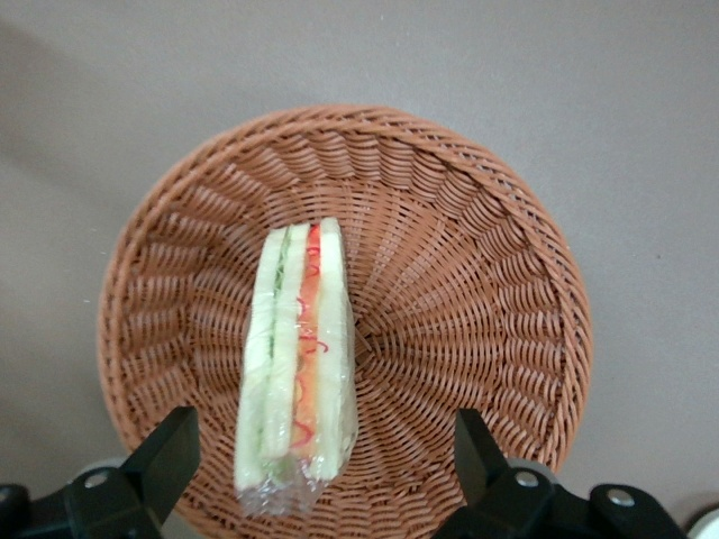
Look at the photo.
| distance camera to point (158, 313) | 0.28 meters |
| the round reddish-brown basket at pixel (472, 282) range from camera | 0.29 meters |
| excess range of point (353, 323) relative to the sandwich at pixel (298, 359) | 0.06 meters |
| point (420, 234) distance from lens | 0.28 meters |
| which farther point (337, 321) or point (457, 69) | Point (457, 69) |
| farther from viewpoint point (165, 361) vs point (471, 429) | Point (165, 361) |
